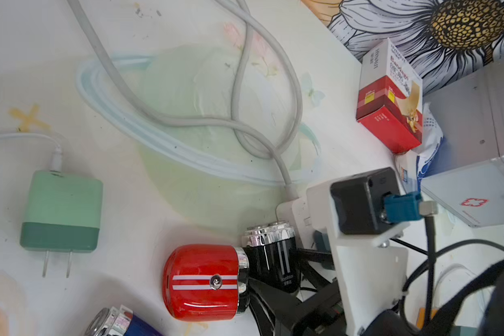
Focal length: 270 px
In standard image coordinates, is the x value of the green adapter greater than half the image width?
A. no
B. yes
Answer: A
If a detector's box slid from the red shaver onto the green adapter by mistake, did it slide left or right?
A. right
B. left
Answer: B
